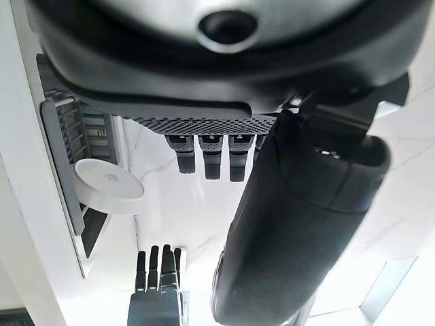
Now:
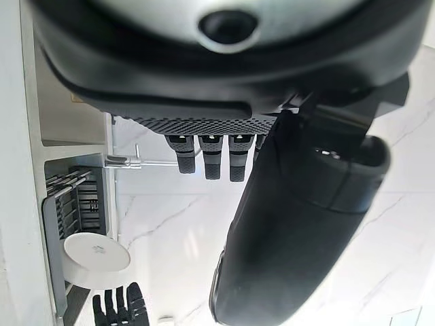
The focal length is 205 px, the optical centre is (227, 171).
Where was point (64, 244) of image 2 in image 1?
[75, 167]
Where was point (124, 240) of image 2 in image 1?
[135, 173]
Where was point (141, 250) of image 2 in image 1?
[153, 185]
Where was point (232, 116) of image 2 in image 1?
on the gripper
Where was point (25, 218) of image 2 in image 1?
[20, 119]
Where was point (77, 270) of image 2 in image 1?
[92, 194]
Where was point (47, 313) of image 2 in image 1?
[64, 230]
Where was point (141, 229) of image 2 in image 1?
[152, 164]
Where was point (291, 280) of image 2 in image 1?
on the gripper
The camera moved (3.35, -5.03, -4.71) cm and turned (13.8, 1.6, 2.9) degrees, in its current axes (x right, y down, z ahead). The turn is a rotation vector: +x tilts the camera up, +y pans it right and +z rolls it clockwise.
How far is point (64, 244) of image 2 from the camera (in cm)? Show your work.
Match in image 1: (75, 167)
Lens distortion: small
Corrected for the turn = (75, 167) rotated by (-13.8, -1.6, -2.9) degrees = (62, 226)
Parallax in y = 226 - 244 = -18 px
Pixels from centre = 226 - 171 = 55 px
Depth = (focal length · move down - pixels from centre · move ahead) / parallax = (205 · (-5.03) - 55 · (-4.71)) / (-18) = (-1031.15 - (-259.05)) / (-18) = -772.1 / (-18) = 42.9 cm
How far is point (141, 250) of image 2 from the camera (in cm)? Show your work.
Match in image 1: (153, 185)
Lens distortion: small
Corrected for the turn = (153, 185) rotated by (-13.8, -1.6, -2.9) degrees = (145, 241)
Parallax in y = 241 - 250 = -9 px, too small to triangulate
Depth ≈ 81.5 cm
